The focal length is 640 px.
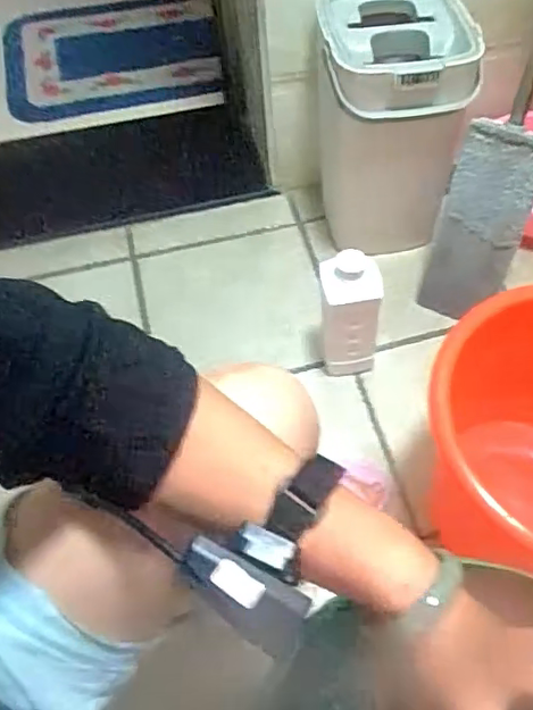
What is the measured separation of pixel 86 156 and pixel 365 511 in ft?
4.186

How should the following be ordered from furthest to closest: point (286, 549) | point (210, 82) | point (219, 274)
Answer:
point (210, 82)
point (219, 274)
point (286, 549)

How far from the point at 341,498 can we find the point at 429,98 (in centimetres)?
65.1

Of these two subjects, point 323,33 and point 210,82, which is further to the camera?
point 210,82

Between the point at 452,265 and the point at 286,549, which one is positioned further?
the point at 452,265

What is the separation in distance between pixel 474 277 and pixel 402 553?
0.724 meters

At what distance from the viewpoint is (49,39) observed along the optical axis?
1.626 metres

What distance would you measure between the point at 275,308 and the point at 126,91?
1.989 ft

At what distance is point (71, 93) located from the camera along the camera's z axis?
4.627 feet

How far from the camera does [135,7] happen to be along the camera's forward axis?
154.3 cm

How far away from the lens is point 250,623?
333 millimetres

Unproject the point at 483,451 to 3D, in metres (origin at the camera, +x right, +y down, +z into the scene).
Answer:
(0.320, 0.138, 0.906)

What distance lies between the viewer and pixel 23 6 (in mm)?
2224

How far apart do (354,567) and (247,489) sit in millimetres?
71

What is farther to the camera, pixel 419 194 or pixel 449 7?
pixel 419 194

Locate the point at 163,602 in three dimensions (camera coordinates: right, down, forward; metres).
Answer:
(-0.063, 0.157, 0.434)

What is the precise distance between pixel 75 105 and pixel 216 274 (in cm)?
54.8

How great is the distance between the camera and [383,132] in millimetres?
1025

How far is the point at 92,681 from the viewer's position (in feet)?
1.522

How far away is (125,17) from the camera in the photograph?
1559 mm

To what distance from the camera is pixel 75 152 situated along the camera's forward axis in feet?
4.657

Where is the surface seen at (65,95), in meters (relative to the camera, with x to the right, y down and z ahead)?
(-0.422, -0.563, 1.408)

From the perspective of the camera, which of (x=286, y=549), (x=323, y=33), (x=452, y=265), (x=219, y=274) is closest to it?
(x=286, y=549)
